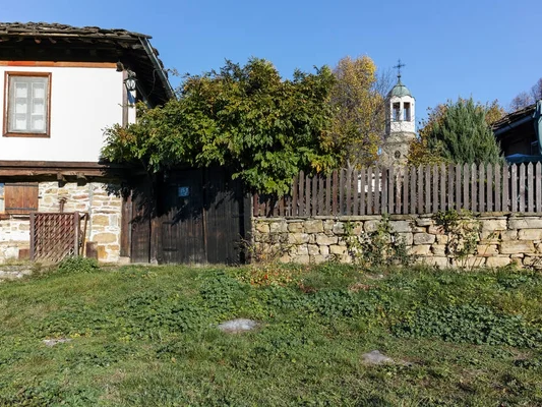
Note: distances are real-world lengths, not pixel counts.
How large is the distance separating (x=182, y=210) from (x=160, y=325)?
187 inches

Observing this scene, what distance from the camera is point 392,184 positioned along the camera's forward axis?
327 inches

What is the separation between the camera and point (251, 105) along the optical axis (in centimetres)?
845

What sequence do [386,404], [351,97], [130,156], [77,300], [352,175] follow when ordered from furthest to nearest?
1. [351,97]
2. [130,156]
3. [352,175]
4. [77,300]
5. [386,404]

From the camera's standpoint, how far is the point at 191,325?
5.73 metres

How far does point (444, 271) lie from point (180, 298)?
4.44 m

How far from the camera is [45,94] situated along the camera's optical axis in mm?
10817

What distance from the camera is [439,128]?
48.9 feet

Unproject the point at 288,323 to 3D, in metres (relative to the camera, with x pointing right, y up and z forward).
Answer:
(0.23, -1.56, 5.80)

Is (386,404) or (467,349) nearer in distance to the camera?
(386,404)

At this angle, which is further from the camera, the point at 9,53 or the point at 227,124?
the point at 9,53

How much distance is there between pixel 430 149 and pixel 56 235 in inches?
444

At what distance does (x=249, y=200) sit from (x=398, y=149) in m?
18.8

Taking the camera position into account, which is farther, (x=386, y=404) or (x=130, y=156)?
(x=130, y=156)

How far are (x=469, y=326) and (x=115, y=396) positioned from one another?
13.4 feet

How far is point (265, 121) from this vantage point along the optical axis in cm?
831

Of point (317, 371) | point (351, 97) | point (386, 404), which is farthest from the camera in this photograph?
point (351, 97)

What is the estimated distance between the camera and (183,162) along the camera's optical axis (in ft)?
32.4

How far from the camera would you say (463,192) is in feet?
26.0

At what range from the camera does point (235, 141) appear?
845 centimetres

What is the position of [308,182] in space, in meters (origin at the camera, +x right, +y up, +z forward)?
(0.74, 0.41, 8.77)

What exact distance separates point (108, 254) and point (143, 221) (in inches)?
46.4

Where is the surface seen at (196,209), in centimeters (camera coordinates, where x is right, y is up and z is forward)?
(-167, -13, 1005)
